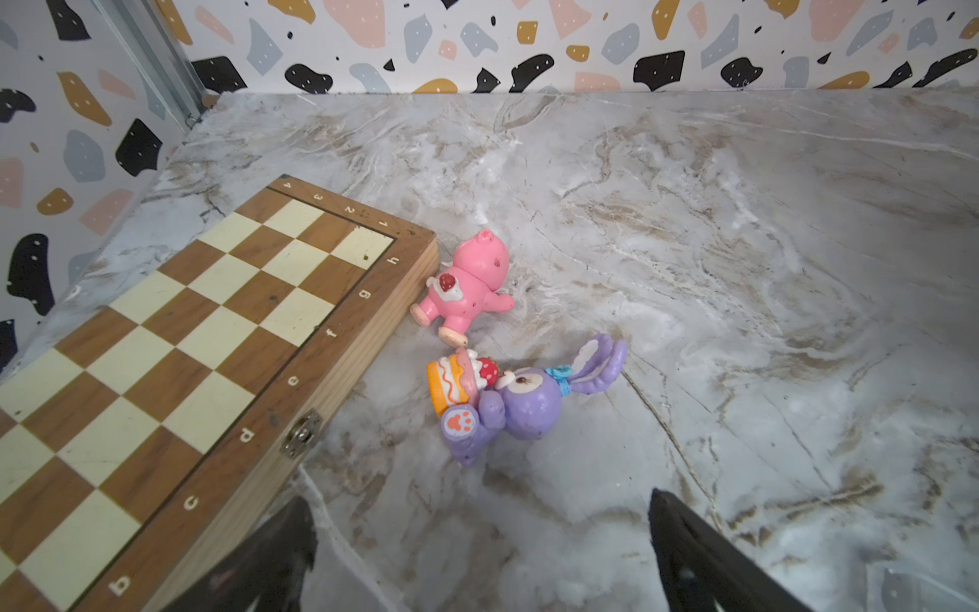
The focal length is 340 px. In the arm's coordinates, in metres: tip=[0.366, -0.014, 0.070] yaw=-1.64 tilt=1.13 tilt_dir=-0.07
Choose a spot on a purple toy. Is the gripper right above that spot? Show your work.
Purple toy: pixel (521, 409)
Where the gripper would land: (483, 543)
Error right in the image ≈ 0.016 m
Error up in the image ≈ 0.041 m
Image right, in the arm's axes = (cos(yaw), sin(yaw)) = (cos(-1.64), sin(-1.64)) = (-0.069, -0.998)
Image up, in the arm's axes = (-sin(yaw), cos(yaw)) = (0.998, -0.069)
Move = error right * image right + error up * image up = 0.016 * (-0.069, -0.998) + 0.041 * (0.998, -0.069) = (0.040, -0.019) m
Goal = tip + move = (0.366, -0.014) + (0.040, -0.019) = (0.406, -0.033) m
Length of the move = sqrt(0.040^2 + (-0.019)^2) = 0.044 m
Lined up (within 0.02 m)? 0.044 >= 0.02, so no
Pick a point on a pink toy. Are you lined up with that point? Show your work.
Pink toy: pixel (464, 294)
Where the gripper would land: (483, 543)
Error right in the image ≈ -0.010 m
Error up in the image ≈ 0.104 m
Image right, in the arm's axes = (cos(yaw), sin(yaw)) = (cos(-1.64), sin(-1.64)) = (-0.069, -0.998)
Image up, in the arm's axes = (-sin(yaw), cos(yaw)) = (0.998, -0.069)
Move = error right * image right + error up * image up = -0.010 * (-0.069, -0.998) + 0.104 * (0.998, -0.069) = (0.104, 0.003) m
Goal = tip + move = (0.366, -0.014) + (0.104, 0.003) = (0.470, -0.011) m
Length of the move = sqrt(0.104^2 + 0.003^2) = 0.104 m
Lined up (within 0.02 m)? 0.104 >= 0.02, so no
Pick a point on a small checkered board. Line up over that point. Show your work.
Small checkered board: pixel (148, 417)
Where the gripper would land: (483, 543)
Error right in the image ≈ -0.136 m
Error up in the image ≈ 0.038 m
Image right, in the arm's axes = (cos(yaw), sin(yaw)) = (cos(-1.64), sin(-1.64)) = (-0.069, -0.998)
Image up, in the arm's axes = (-sin(yaw), cos(yaw)) = (0.998, -0.069)
Move = error right * image right + error up * image up = -0.136 * (-0.069, -0.998) + 0.038 * (0.998, -0.069) = (0.047, 0.133) m
Goal = tip + move = (0.366, -0.014) + (0.047, 0.133) = (0.413, 0.119) m
Length of the move = sqrt(0.047^2 + 0.133^2) = 0.141 m
Lined up before the move (within 0.02 m)? 0.141 >= 0.02, so no
